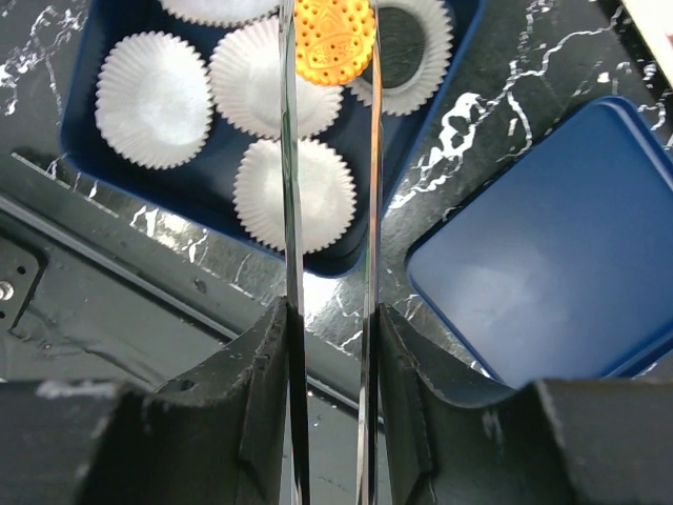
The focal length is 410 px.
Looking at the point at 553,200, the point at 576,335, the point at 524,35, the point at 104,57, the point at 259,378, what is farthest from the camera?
the point at 576,335

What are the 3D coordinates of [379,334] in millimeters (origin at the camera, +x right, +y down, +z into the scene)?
(11, 22, 116)

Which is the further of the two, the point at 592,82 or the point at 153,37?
the point at 592,82

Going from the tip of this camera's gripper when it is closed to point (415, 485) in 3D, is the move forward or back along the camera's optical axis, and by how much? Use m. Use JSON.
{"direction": "back", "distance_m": 0.081}

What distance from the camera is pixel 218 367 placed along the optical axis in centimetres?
8.7

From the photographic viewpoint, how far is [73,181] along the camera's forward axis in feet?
0.94

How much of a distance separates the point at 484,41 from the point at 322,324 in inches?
8.73

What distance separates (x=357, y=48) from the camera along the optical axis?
0.19m

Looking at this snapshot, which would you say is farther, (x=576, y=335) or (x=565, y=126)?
(x=576, y=335)

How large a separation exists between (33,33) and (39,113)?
49 mm

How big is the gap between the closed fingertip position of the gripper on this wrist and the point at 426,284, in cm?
16.5

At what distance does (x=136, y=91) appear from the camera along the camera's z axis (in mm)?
259

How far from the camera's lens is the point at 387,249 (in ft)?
0.97

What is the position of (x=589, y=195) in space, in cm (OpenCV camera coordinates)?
(17.4, -4.3, 28.5)

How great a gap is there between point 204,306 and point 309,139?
0.525 ft

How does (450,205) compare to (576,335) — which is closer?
(450,205)

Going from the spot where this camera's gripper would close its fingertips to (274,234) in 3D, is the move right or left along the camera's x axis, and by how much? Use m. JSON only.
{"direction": "left", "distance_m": 0.040}

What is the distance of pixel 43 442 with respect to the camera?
3.1cm

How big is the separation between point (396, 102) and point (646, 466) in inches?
9.68

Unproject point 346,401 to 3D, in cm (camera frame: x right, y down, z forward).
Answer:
(0.5, 11.6, 33.0)

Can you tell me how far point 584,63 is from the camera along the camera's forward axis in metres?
0.27

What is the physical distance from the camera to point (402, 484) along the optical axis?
7.0cm

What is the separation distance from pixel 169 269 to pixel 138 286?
1.01 inches

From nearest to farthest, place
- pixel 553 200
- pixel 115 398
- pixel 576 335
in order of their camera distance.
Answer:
pixel 115 398 → pixel 553 200 → pixel 576 335

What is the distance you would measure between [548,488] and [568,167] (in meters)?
0.30

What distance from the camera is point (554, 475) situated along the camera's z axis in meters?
0.03

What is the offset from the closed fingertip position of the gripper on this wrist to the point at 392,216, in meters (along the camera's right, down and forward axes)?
(0.038, -0.048, 0.140)
